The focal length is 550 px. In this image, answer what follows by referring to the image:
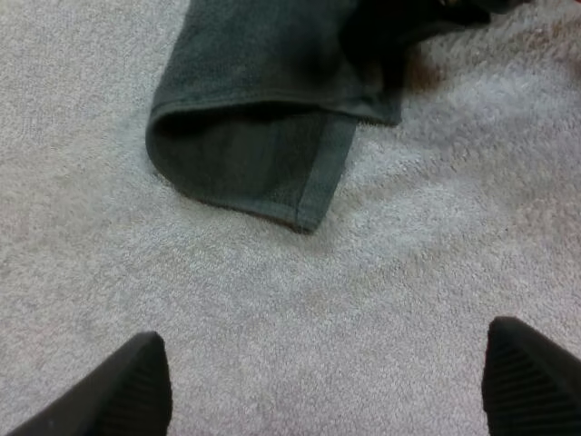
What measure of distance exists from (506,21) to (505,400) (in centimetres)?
31.6

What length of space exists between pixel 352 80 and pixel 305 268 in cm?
11.6

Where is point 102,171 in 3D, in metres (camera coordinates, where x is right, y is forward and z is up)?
(-0.116, 0.322, 0.033)

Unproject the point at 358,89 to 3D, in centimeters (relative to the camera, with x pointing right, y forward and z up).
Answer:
(3.3, 32.7, 8.2)

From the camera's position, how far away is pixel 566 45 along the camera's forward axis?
341 millimetres

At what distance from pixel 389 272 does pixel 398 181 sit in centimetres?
5.4

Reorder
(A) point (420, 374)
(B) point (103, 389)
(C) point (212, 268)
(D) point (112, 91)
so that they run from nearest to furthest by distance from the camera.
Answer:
(B) point (103, 389) < (A) point (420, 374) < (C) point (212, 268) < (D) point (112, 91)

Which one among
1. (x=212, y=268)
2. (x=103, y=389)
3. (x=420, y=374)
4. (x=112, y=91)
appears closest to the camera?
(x=103, y=389)

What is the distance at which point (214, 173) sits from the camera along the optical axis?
315mm

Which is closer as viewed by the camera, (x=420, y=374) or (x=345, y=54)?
(x=420, y=374)

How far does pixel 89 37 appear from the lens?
356mm

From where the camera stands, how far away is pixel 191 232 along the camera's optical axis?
1.005 feet

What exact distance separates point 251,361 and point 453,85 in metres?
0.20

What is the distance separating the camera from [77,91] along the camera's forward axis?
1.121 feet

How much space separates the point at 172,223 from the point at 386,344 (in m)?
0.13

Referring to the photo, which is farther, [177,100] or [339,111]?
[339,111]

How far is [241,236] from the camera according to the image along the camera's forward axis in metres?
0.30

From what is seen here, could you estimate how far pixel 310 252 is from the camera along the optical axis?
300 mm

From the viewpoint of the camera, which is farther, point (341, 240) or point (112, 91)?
point (112, 91)

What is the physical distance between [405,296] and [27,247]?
20.6cm

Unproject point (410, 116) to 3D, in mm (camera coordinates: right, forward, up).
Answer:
(64, 327, 66)

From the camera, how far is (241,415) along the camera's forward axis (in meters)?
0.27

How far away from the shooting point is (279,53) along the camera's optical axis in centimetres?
30.0
